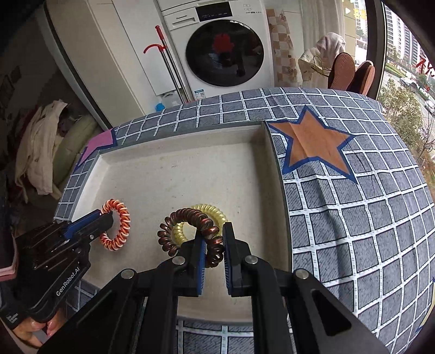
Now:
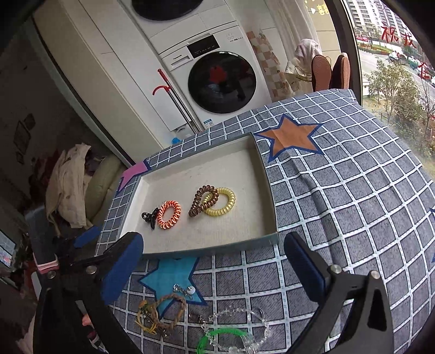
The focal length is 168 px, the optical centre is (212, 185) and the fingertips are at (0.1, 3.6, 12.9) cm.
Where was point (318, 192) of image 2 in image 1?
[346, 246]
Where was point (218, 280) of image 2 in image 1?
[187, 341]
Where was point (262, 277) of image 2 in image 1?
[246, 350]
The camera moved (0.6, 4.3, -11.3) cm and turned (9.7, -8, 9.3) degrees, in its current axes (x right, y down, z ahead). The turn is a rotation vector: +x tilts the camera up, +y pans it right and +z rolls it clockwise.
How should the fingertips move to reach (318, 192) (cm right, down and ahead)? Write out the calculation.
In image 1: (346, 246)
Lens distortion: too large to triangulate
Depth by eye: about 20.0 cm
Right of the camera: about 14.7 cm
Down from the camera: about 0.9 cm
From the fingertips = (right, down, depth) - fingertips = (14.7, 0.9, 20.0) - (0.1, 3.6, 12.9) = (14.6, -2.7, 7.1) cm
If I closed now, would that point be between the fingertips? no
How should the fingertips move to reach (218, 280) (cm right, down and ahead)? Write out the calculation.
In image 1: (187, 341)
Lens distortion: too large to triangulate
Depth by eye: about 19.4 cm
Right of the camera: about 0.8 cm
Down from the camera: about 12.3 cm
From the fingertips = (right, down, depth) - fingertips = (0.8, 12.3, 19.4) - (0.1, 3.6, 12.9) = (0.7, 8.7, 6.5) cm
If I closed now, would that point be between the fingertips? no
